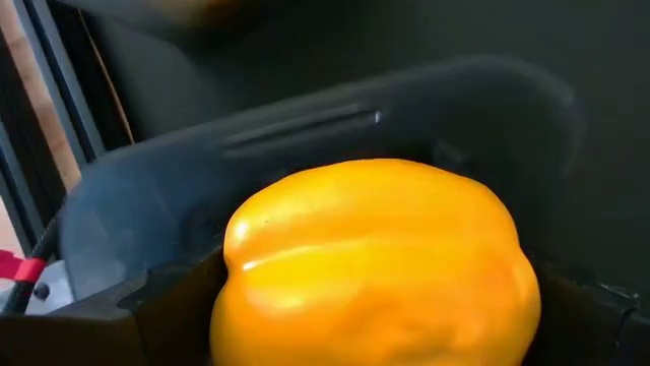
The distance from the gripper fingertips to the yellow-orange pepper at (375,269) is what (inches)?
1.7 inches.
